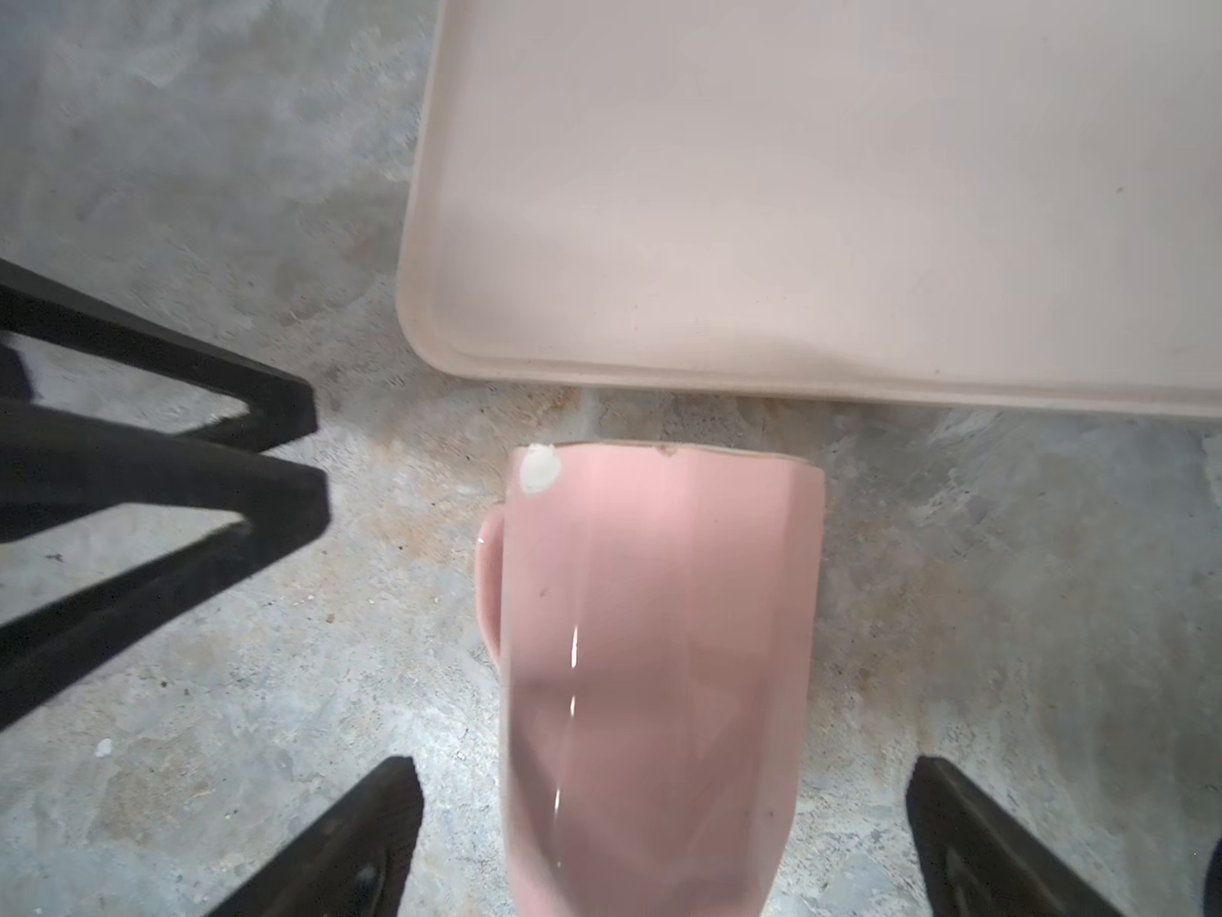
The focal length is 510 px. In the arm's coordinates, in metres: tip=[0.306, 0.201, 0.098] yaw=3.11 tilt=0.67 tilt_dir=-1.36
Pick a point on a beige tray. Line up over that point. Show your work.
Beige tray: pixel (1091, 205)
Spot straight below the gripper: (711, 689)
Error right in the picture ≈ 0.132 m
Error up in the picture ≈ 0.155 m
Picture right, in the arm's axes = (cos(yaw), sin(yaw)) = (cos(3.11), sin(3.11)) = (-1.000, 0.032)
Picture up, in the arm's axes = (-sin(yaw), cos(yaw)) = (-0.032, -1.000)
Move = error right × picture right + error up × picture up = 0.132 × (-1.000, 0.032) + 0.155 × (-0.032, -1.000) = (-0.137, -0.151) m
Target = tip + move = (0.306, 0.201) + (-0.137, -0.151) = (0.169, 0.050) m
Distance to move = √((-0.137)² + (-0.151)²) = 0.204 m
Lined up before moving (within 0.02 m)? 0.204 ≥ 0.02, so no
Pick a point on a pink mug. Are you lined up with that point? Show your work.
Pink mug: pixel (648, 552)
Spot straight below the gripper: (711, 689)
Error right in the picture ≈ -0.006 m
Error up in the picture ≈ 0.040 m
Picture right, in the arm's axes = (cos(yaw), sin(yaw)) = (cos(3.11), sin(3.11)) = (-1.000, 0.032)
Picture up, in the arm's axes = (-sin(yaw), cos(yaw)) = (-0.032, -1.000)
Move = error right × picture right + error up × picture up = -0.006 × (-1.000, 0.032) + 0.040 × (-0.032, -1.000) = (0.005, -0.040) m
Target = tip + move = (0.306, 0.201) + (0.005, -0.040) = (0.311, 0.161) m
Distance to move = √(0.005² + (-0.040)²) = 0.040 m
Lined up (within 0.02 m)? 0.040 ≥ 0.02, so no
